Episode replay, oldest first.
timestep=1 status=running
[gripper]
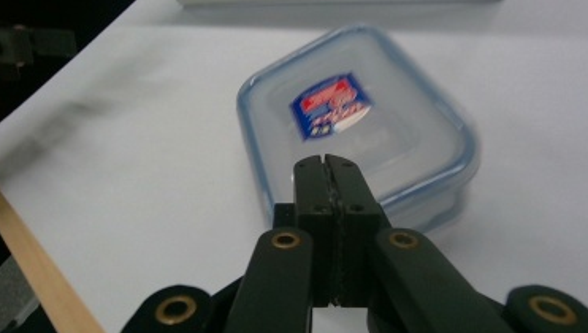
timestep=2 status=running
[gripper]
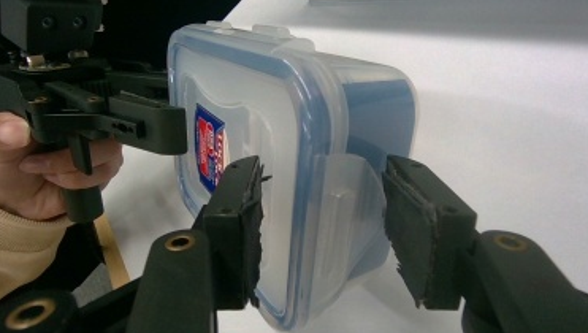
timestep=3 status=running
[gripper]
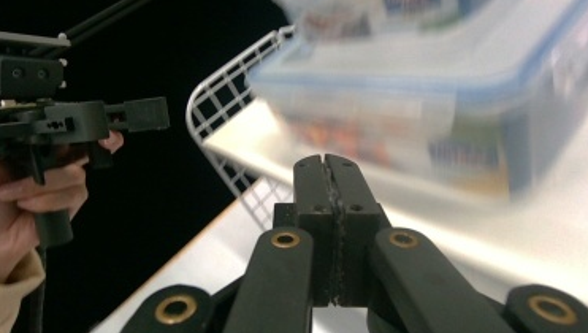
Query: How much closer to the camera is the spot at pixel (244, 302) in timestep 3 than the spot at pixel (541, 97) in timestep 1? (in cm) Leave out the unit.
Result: 13.0
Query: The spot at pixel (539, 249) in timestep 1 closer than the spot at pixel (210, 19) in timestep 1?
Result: yes
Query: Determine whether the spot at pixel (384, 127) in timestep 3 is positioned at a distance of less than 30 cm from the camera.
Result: yes
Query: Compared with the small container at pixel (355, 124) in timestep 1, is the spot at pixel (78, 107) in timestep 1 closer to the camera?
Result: no
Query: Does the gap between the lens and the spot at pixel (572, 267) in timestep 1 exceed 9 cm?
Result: yes
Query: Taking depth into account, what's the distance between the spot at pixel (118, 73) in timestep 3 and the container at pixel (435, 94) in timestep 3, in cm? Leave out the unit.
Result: 108.5
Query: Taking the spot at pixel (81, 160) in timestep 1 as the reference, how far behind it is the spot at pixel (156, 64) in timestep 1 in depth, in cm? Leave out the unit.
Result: 5.6
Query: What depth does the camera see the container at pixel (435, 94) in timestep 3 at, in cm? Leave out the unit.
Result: 13.4
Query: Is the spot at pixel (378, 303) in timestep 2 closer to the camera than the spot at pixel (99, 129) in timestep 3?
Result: yes
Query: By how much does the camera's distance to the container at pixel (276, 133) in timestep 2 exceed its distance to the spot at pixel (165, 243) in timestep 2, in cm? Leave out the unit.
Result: 2.9
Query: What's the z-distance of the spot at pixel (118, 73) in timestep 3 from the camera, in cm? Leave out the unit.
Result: 101.8
